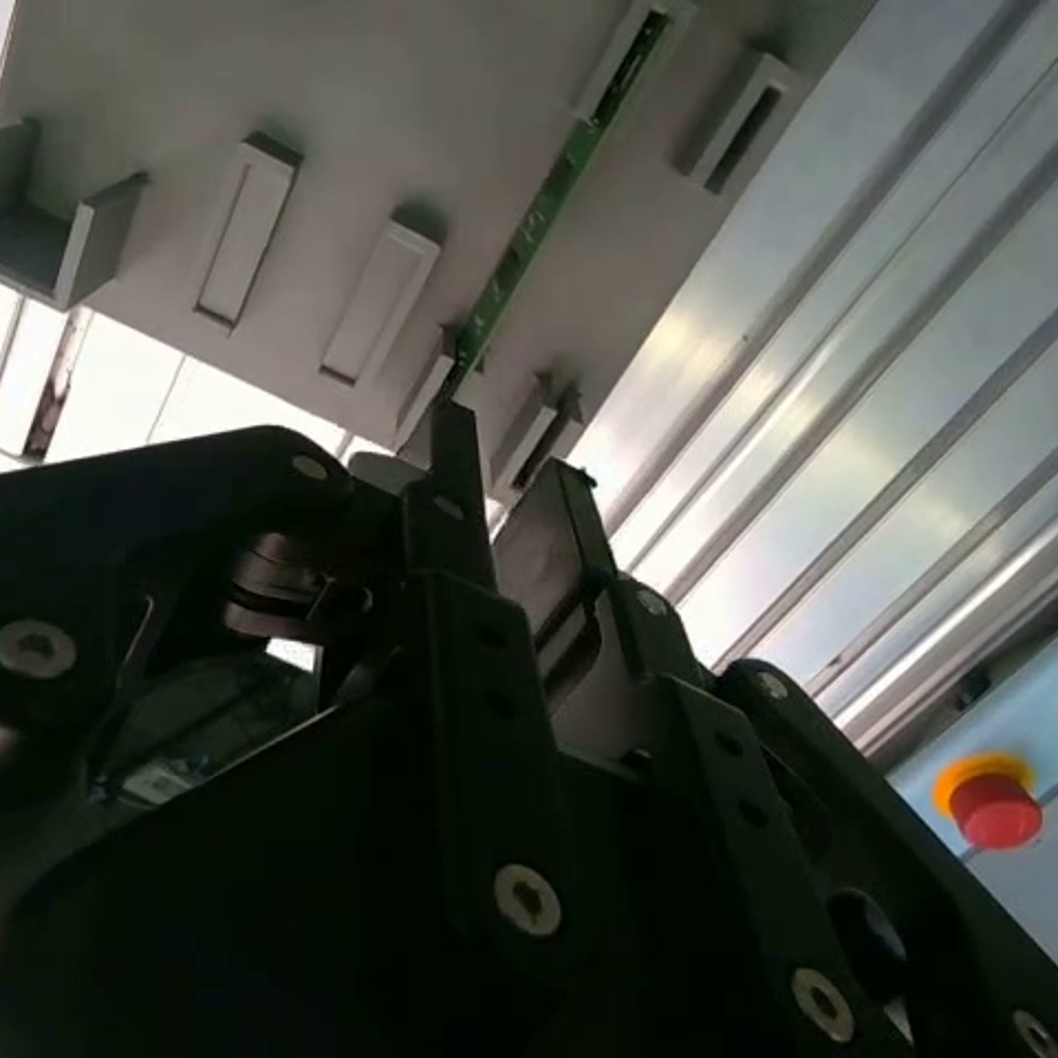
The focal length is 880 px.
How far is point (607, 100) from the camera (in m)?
0.229
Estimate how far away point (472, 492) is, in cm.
13.0
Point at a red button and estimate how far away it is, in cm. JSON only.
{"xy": [995, 810], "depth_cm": 32.1}
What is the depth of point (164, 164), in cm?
26.0
